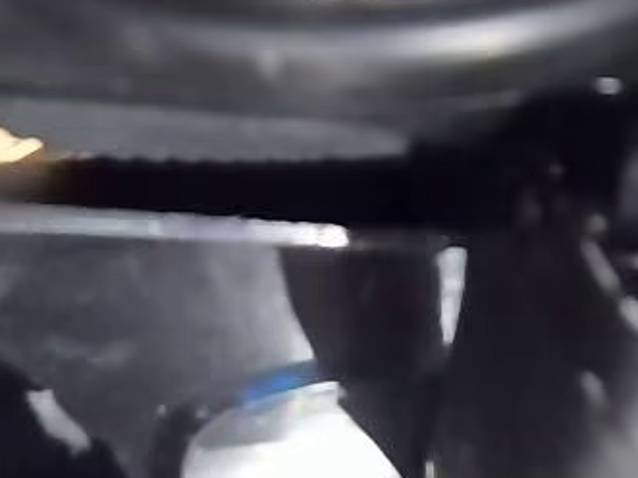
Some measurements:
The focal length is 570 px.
depth reading for the spot at pixel column 590, row 56 (mm): 47
camera-to-spot at pixel column 160, row 270 distance (mm): 87
d(the spot at pixel column 590, row 56, the spot at pixel column 230, row 293) (mm): 60
the spot at pixel column 187, row 180 camera range (mm): 69
measured depth of the spot at pixel column 133, row 278 (mm): 87
